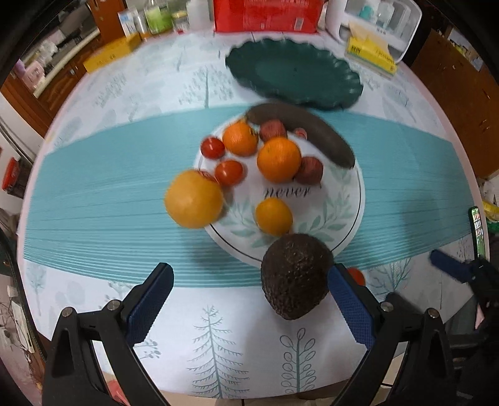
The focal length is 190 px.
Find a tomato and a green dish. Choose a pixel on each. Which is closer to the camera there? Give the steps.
Tomato: at (212, 147), depth ~ 19.2 cm
Green dish: at (298, 73), depth ~ 26.0 cm
Comparison: 19.2 < 26.0
Answer: tomato
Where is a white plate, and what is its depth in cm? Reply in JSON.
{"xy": [328, 212], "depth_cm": 19.5}
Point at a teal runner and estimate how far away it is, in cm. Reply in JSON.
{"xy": [99, 220], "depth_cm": 18.9}
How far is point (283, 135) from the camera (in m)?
0.195
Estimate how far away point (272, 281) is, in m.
0.131
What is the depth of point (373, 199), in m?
0.200
